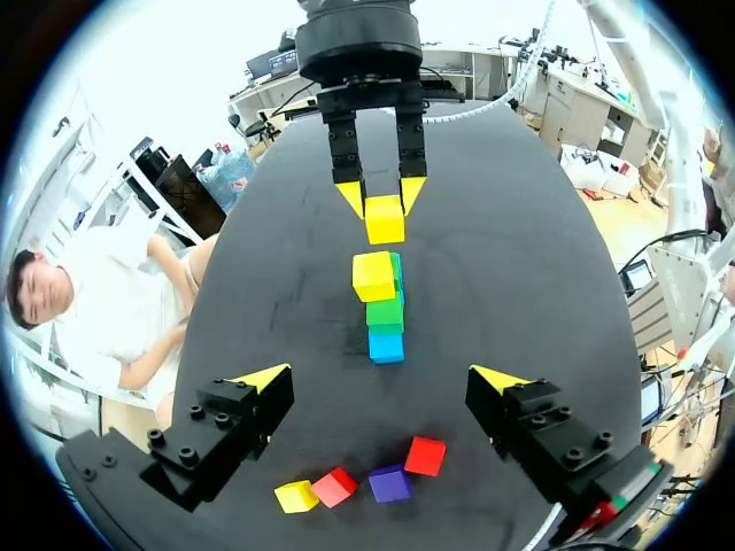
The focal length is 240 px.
- What's the distance from my viewpoint to the spot at pixel x=216, y=119?
- 67.0 inches.
- What's the distance to the spot at pixel x=515, y=321 from the camera position?
- 9.2 inches.
- Order the spot at pixel x=295, y=456 and the spot at pixel x=498, y=394 by distance to the camera: which is closest?
- The spot at pixel x=498, y=394.
